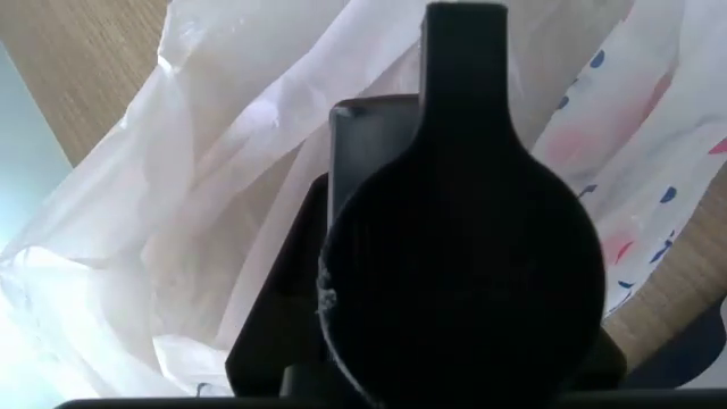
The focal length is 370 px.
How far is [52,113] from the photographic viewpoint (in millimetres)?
262

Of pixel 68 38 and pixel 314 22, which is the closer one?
pixel 314 22

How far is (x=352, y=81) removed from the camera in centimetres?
19.1

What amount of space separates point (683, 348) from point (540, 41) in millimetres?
136

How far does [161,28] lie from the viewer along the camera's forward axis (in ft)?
0.814

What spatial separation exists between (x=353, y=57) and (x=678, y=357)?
187 millimetres

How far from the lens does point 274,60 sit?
20.5 cm

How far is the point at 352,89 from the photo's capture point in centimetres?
19.2

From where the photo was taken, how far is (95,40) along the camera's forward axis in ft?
0.865

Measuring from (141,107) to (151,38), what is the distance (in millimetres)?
54

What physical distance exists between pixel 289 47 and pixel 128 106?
4.79 inches

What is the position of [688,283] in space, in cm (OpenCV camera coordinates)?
(13.4, 3.4, 15.2)

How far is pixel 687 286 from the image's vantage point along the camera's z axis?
0.152m

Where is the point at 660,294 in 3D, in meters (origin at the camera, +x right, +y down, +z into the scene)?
(0.124, 0.039, 0.154)

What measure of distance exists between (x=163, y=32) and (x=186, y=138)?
84mm

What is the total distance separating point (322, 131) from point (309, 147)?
0.011 m

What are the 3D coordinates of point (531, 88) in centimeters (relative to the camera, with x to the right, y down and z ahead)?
(7.5, -5.1, 16.6)

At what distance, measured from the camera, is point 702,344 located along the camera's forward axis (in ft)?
0.445

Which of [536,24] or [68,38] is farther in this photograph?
[68,38]

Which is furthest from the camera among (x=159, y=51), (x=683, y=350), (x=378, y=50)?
(x=159, y=51)

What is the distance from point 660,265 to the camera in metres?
0.157

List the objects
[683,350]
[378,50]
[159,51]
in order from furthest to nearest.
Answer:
[159,51] > [378,50] > [683,350]
